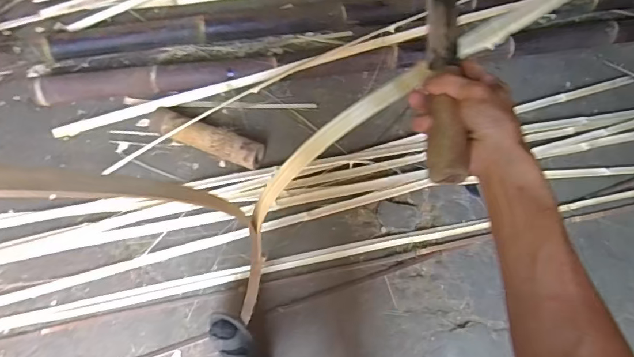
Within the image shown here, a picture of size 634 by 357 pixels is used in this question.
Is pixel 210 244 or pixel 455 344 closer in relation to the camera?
pixel 455 344

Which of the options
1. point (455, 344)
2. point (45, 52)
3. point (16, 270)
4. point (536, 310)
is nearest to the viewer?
point (536, 310)

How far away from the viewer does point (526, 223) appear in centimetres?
31.3

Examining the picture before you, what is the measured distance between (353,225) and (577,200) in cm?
65.2

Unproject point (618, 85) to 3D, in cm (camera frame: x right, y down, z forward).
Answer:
(97.4, -30.0, 137.1)

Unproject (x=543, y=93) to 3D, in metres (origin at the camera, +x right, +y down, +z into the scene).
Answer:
(0.744, -0.278, 1.401)

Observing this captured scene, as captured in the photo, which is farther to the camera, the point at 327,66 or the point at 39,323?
the point at 327,66

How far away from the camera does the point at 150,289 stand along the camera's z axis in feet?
3.775

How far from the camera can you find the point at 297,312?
3.680 ft

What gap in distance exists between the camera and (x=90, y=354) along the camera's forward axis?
3.576ft

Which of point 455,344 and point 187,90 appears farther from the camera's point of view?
point 187,90

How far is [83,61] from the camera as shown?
1395mm

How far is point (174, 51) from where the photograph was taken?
1.426m

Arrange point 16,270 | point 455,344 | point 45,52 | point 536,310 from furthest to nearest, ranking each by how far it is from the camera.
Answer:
point 45,52, point 16,270, point 455,344, point 536,310

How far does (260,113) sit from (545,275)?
111.5 cm

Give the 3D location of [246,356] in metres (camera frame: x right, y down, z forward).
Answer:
(-0.156, 0.395, 0.973)

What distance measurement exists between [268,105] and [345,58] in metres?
0.277

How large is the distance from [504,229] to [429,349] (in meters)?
0.847

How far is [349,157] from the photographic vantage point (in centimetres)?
127.0

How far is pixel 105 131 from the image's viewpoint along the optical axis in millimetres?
1314

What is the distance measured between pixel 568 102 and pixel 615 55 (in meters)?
0.236

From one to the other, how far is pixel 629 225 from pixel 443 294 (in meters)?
0.605

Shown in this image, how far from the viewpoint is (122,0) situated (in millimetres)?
1511
